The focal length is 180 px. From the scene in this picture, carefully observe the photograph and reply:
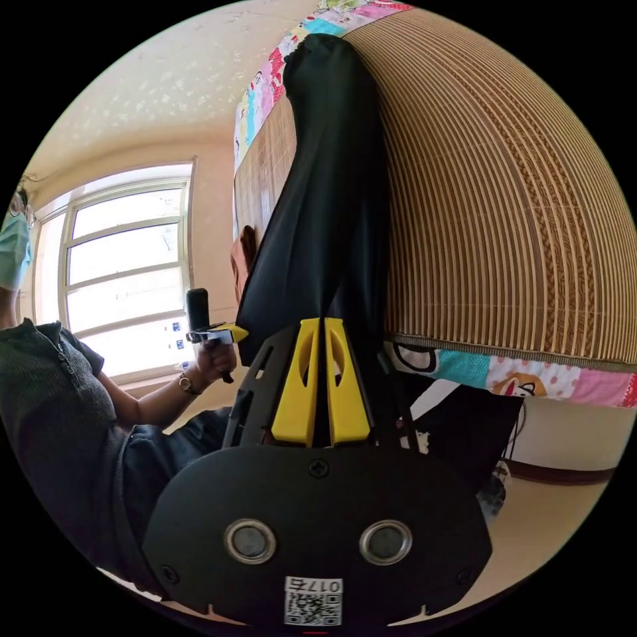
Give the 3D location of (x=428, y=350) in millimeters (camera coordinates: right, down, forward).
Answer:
(112, 24, 164)

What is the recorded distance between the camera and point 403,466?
0.043 metres

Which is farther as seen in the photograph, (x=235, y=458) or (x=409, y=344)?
(x=409, y=344)

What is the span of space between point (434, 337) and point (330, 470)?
0.519 feet

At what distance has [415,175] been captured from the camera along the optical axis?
0.423ft

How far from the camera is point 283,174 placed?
0.342 metres

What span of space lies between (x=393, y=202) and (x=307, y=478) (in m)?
0.226

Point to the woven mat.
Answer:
(505, 198)

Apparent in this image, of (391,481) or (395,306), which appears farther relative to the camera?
(395,306)

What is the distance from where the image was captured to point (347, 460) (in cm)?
4.6

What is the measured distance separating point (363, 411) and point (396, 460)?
0.081 feet

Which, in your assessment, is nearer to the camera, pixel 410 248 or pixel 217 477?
pixel 217 477

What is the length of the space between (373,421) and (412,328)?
0.456ft

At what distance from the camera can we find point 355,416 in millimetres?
66

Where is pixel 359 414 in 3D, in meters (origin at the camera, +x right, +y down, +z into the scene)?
(0.017, 0.034, 0.066)

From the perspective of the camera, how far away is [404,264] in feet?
0.555

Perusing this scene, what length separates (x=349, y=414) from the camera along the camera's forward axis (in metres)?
0.066

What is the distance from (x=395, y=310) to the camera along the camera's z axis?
0.622 ft
